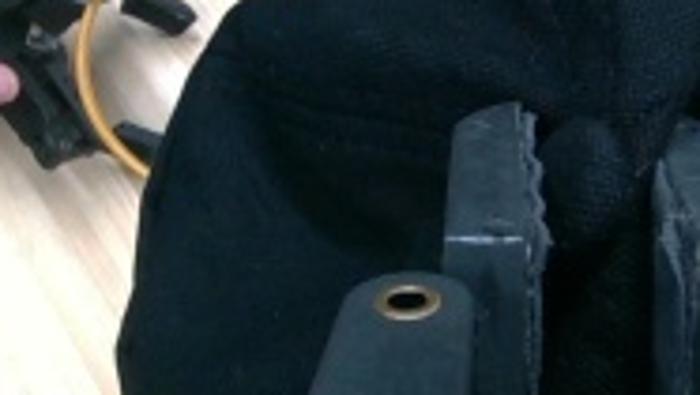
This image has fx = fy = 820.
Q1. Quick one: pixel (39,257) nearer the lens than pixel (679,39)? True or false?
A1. False

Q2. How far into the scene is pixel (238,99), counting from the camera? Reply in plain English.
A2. Roughly 6.4 in.

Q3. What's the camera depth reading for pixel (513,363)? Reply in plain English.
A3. Its depth is about 3.2 in.

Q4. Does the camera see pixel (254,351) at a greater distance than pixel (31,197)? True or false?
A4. False

